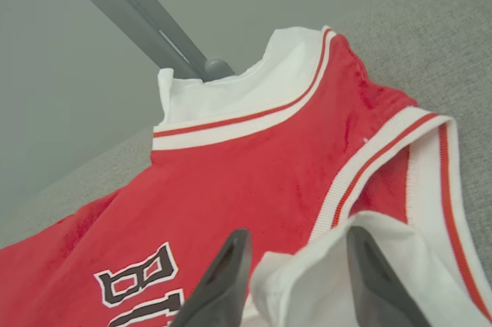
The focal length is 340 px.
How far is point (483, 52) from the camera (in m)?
0.167
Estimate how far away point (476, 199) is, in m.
0.133
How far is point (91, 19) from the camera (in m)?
0.484
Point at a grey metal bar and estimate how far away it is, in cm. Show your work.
Position in the image: (137, 16)
Edges: (129, 38), (161, 5)
Size in the image = √((161 - 129)² + (38 - 5)²) = 46 px
True size ≈ 7.2 cm
Distance from the camera = focal length × true size / size in the image = 340 × 7.2 / 46 = 53.2 cm
